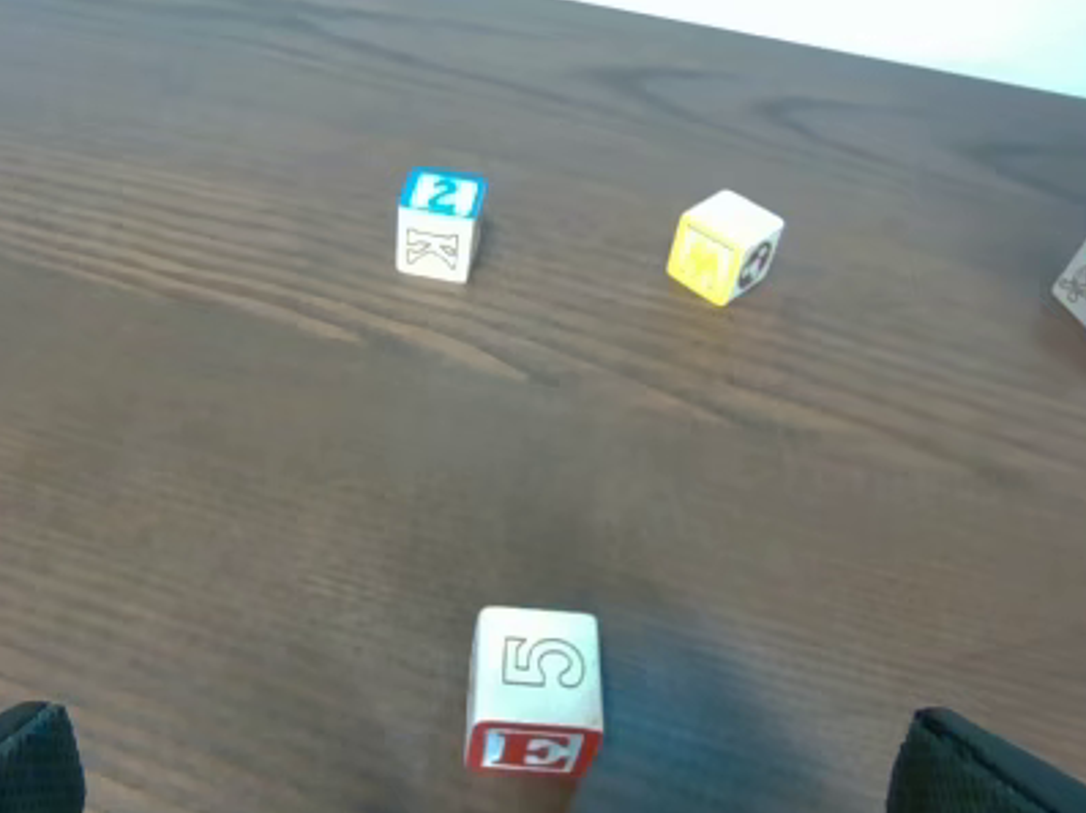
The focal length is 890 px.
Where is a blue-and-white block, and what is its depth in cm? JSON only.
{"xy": [446, 195], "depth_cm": 33.2}
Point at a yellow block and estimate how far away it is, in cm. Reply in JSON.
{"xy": [705, 260], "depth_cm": 35.0}
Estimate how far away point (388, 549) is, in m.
0.26
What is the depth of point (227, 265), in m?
0.34
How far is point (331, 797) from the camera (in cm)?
21.4
